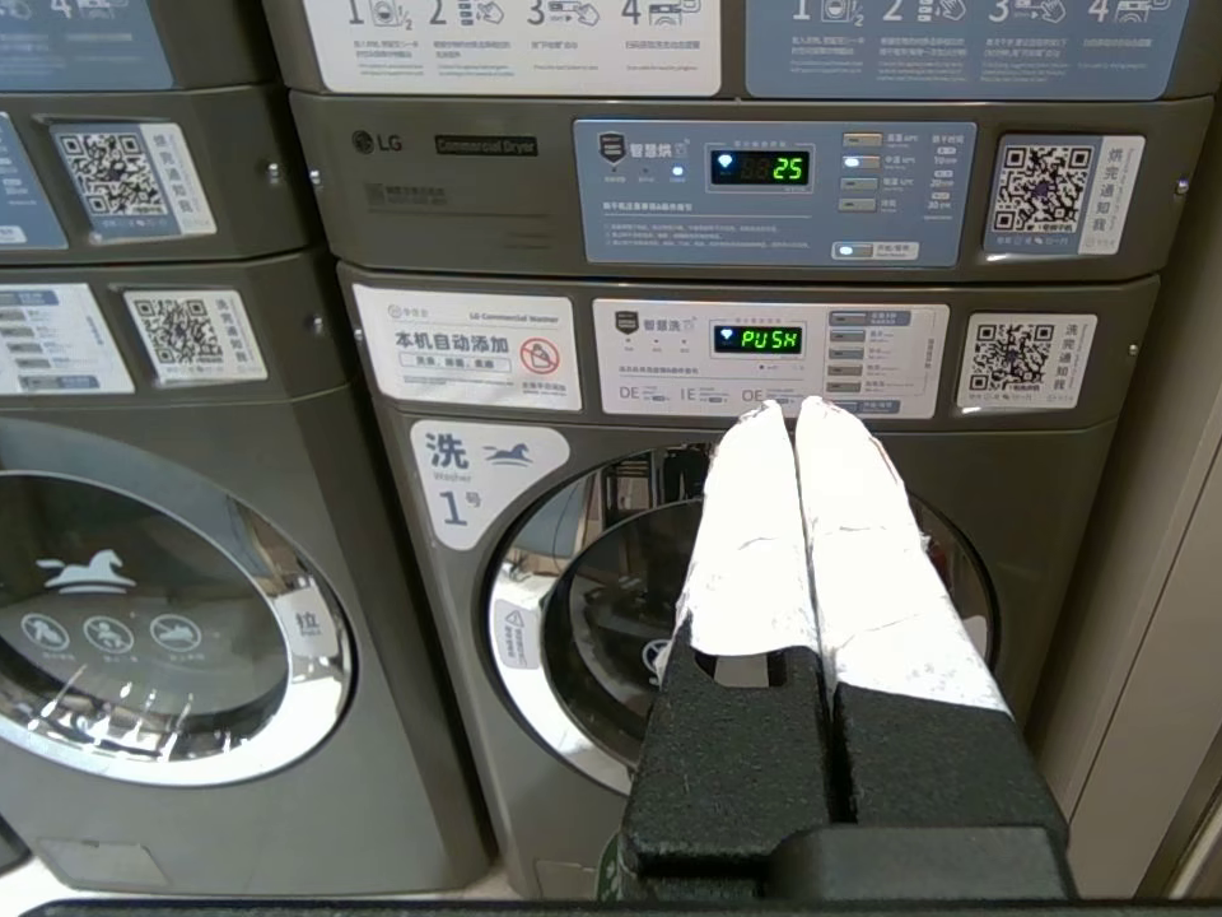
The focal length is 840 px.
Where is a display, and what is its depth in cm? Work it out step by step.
Position in the image: (740, 167)
Endpoints: (710, 168), (810, 168)
Apparent size = 810 - 710 = 100 px
Real size ≈ 7.1 cm
Distance from the camera = focal length · real size / apparent size = 840 · 7.1 / 100 = 59.6 cm
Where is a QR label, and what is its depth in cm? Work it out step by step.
Position in the image: (1022, 373)
Endpoints: (963, 362), (1086, 364)
Apparent size = √((1086 - 963)² + (364 - 362)²) = 123 px
Real size ≈ 10.3 cm
Distance from the camera = focal length · real size / apparent size = 840 · 10.3 / 123 = 70.3 cm
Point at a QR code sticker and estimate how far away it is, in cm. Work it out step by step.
Position in the image: (1045, 173)
Endpoints: (1041, 234), (1045, 144)
Apparent size = √((1045 - 1041)² + (234 - 144)²) = 90 px
Real size ≈ 6.3 cm
Distance from the camera = focal length · real size / apparent size = 840 · 6.3 / 90 = 58.8 cm
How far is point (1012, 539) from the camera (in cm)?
80.3
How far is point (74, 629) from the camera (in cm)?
93.4
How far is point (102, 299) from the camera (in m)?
0.702
